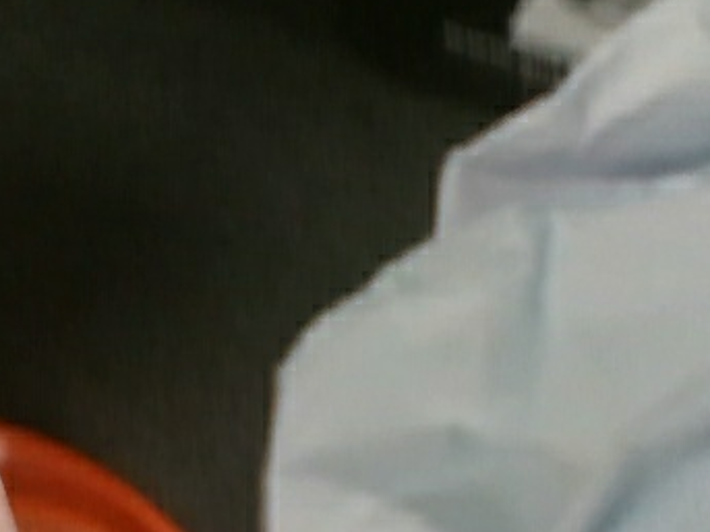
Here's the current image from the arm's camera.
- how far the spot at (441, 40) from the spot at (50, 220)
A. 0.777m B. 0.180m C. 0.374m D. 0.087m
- D
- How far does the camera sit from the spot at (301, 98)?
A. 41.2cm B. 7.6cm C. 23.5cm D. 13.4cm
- C
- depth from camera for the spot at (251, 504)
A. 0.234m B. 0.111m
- A
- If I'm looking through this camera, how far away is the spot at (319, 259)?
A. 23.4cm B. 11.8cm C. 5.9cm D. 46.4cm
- A
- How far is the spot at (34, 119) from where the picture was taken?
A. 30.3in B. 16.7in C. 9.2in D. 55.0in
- C
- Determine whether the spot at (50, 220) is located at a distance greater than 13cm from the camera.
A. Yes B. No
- A
